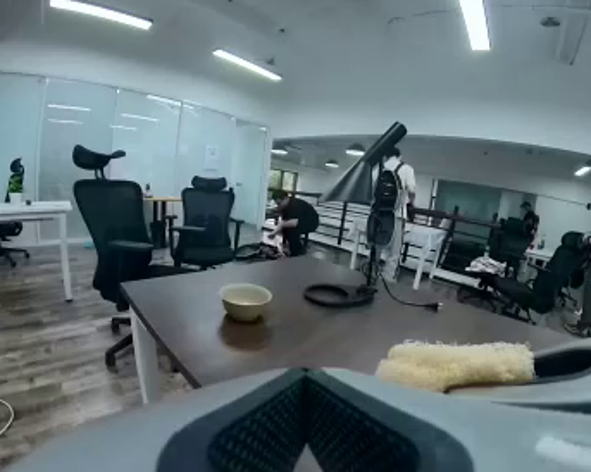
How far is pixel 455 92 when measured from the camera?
2917 millimetres

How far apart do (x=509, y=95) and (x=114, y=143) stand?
5432 millimetres

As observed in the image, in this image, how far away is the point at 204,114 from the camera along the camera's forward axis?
4226mm

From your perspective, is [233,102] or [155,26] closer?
[155,26]

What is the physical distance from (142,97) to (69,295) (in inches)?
124.42

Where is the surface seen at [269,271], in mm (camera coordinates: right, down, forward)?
(-91, 124, 905)

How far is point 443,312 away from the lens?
0.70 m

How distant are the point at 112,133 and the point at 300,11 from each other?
10.889 ft

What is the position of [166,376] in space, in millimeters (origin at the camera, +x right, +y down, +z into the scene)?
(-700, 756, 1223)

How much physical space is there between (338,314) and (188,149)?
4362 millimetres

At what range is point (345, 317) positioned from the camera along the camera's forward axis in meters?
0.62

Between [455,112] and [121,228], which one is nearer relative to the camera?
[121,228]

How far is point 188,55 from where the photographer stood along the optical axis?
3.65 meters

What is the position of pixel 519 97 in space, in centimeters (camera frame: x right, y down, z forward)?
(280.1, -176.2, 242.7)

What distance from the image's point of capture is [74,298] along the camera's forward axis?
1.78 m

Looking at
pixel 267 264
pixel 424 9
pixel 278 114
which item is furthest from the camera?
pixel 278 114

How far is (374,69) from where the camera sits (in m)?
3.48

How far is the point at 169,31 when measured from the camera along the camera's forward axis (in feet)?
10.79

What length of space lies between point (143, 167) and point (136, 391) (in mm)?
3541

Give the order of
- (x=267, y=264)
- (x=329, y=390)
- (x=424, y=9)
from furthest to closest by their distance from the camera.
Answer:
(x=424, y=9) → (x=267, y=264) → (x=329, y=390)

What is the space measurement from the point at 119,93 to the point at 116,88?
3.68 inches

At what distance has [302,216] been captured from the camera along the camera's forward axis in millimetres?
3371
